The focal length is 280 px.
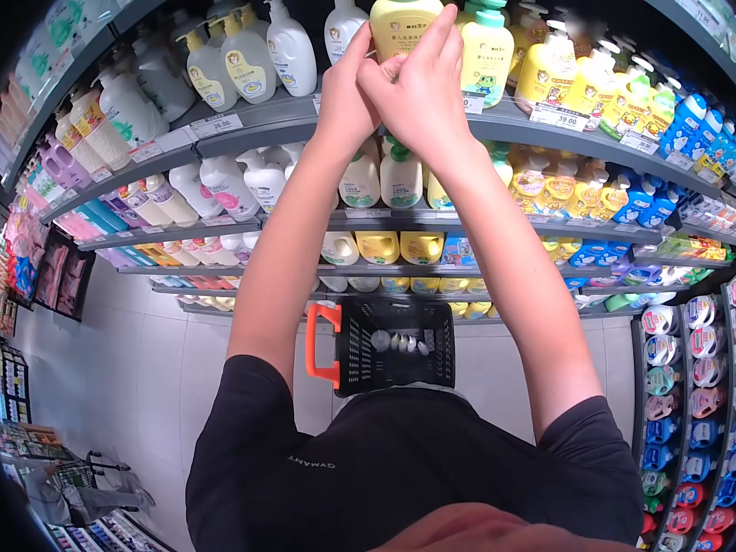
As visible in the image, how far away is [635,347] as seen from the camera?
1373mm

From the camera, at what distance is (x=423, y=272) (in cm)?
93.9

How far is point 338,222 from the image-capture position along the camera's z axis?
65.3 centimetres

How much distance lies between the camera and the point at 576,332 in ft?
0.803

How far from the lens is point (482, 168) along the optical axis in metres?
0.218

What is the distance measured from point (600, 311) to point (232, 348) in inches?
82.42

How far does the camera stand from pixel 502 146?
44.6 cm

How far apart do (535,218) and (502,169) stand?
0.184 metres

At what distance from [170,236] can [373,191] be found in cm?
71.6

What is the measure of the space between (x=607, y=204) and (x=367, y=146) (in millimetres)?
589

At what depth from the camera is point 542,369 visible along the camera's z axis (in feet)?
0.800

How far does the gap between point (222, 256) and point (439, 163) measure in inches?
39.25

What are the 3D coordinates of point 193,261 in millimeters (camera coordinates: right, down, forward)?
(-720, -57, 1005)

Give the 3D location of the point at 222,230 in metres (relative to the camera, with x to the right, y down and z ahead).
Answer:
(-0.424, -0.130, 0.739)

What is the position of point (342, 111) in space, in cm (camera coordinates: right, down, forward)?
(-2.8, -16.0, 24.3)

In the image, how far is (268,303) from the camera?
0.947 feet

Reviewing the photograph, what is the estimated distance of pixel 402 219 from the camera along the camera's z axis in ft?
2.080
